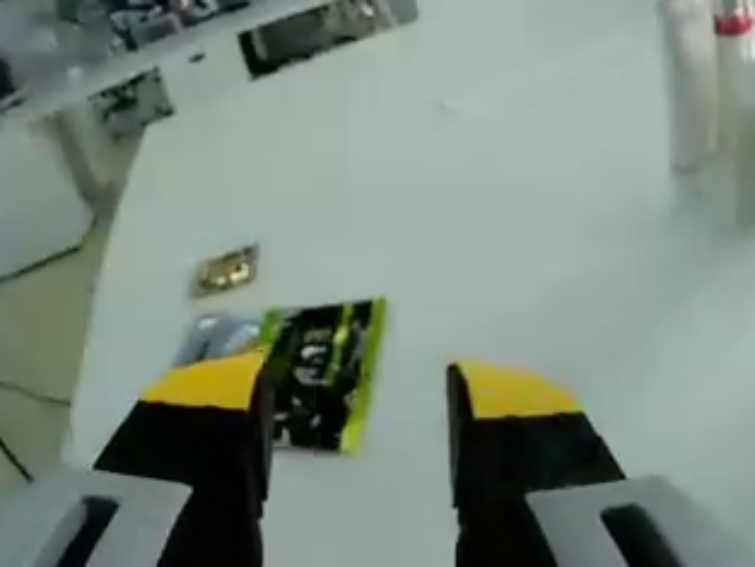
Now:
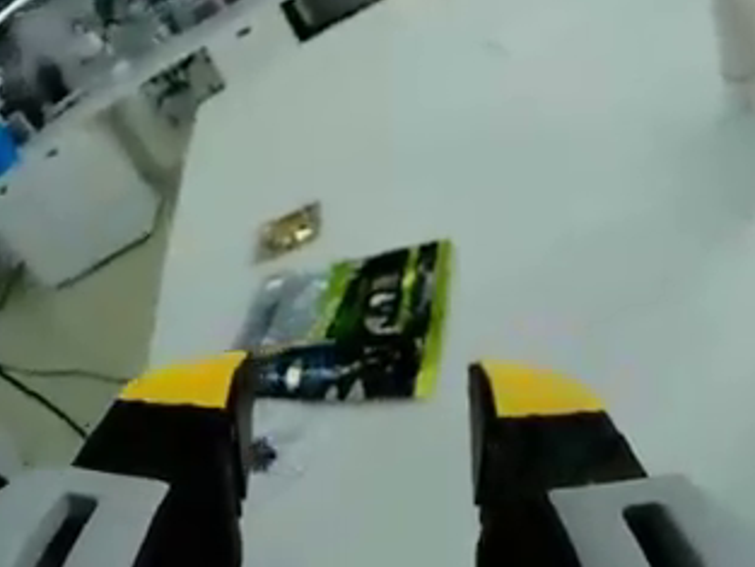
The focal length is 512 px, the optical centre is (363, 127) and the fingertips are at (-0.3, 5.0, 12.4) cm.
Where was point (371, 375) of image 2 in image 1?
[297, 425]
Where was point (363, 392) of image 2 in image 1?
[289, 441]
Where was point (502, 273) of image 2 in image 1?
[441, 330]
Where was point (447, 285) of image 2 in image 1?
[379, 345]
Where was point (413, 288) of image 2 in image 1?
[345, 344]
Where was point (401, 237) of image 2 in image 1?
[336, 293]
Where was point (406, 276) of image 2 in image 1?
[338, 331]
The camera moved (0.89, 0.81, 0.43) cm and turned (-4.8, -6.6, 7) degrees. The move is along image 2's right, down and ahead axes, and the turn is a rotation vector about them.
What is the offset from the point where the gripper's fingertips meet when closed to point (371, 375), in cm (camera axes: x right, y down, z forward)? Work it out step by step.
Same point in image 1: (297, 425)
Lens distortion: too large to triangulate
Estimated depth ≈ 26.7 cm
Right of the camera ≈ 0.4 cm
Down from the camera ≈ 14.1 cm
Offset = (right, down, depth) - fingertips = (0.4, 14.1, 26.7) - (-0.3, 5.0, 12.4) = (0.7, 9.1, 14.3) cm
Is that point where the fingertips would close? no
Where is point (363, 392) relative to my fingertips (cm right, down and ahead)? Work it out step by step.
Same point in image 1: (289, 441)
Lens distortion: too large to triangulate
Estimated depth ≈ 25.8 cm
Right of the camera ≈ 0.0 cm
Down from the camera ≈ 14.7 cm
Offset = (right, down, depth) - fingertips = (0.0, 14.7, 25.8) - (-0.3, 5.0, 12.4) = (0.3, 9.7, 13.4) cm
Is that point where the fingertips would close? no
